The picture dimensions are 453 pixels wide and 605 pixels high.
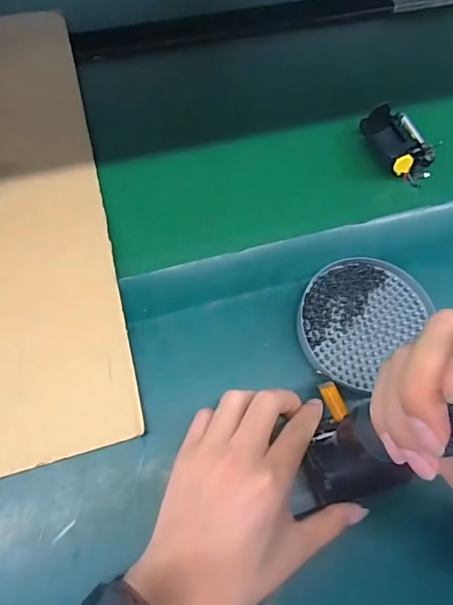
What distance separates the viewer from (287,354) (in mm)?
380

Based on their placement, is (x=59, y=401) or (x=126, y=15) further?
(x=126, y=15)

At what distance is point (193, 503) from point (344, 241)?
0.831ft

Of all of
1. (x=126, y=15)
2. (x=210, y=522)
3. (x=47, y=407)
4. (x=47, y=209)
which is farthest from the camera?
(x=126, y=15)

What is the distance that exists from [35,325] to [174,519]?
19.1 cm

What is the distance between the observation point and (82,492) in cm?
34.3

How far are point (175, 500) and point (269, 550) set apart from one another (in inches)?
2.64

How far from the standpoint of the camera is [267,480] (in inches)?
11.06

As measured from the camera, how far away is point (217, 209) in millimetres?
453

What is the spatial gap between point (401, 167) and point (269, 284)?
0.189 metres

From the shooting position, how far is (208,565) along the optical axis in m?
0.275

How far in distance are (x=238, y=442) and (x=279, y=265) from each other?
167 mm

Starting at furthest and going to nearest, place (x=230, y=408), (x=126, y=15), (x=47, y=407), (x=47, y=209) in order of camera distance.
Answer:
(x=126, y=15) > (x=47, y=209) > (x=47, y=407) > (x=230, y=408)

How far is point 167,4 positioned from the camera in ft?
2.155

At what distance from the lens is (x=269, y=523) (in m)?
0.280

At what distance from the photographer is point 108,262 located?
1.320 ft

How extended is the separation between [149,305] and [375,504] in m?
0.239

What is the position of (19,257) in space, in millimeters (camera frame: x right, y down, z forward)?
(-188, -42, 402)

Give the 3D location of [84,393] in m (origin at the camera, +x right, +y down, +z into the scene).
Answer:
(-0.110, 0.070, 0.355)

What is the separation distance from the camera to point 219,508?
0.283 metres

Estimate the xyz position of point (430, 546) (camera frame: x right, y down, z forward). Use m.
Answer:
(0.148, 0.176, 0.340)

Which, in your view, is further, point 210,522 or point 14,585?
point 14,585
